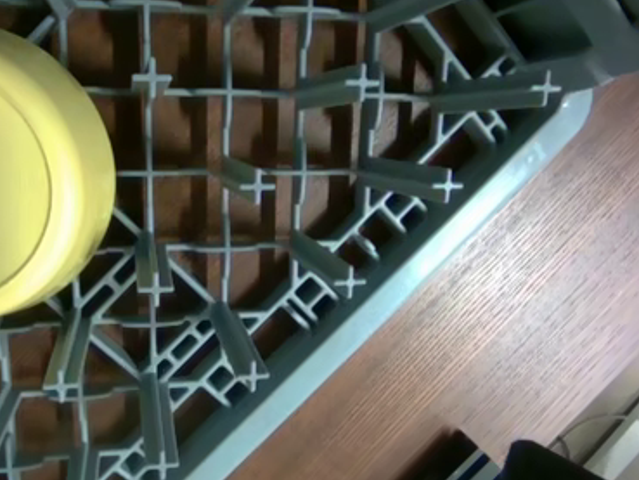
Relative to the camera, the spot at pixel [18, 193] sits at a depth of 7.0 inches.
The distance from the spot at pixel [18, 193] to the spot at pixel [309, 364] is 6.9 inches.
The spot at pixel [309, 364] appears at a camera distance of 11.7 inches.
In this image, the depth of the spot at pixel [381, 371] is roughly 13.6 inches.
distance from the spot at pixel [570, 136] to the spot at pixel [556, 151] is roughly 0.4 inches
Judging by eye, the spot at pixel [570, 136] is 12.8 inches from the camera.
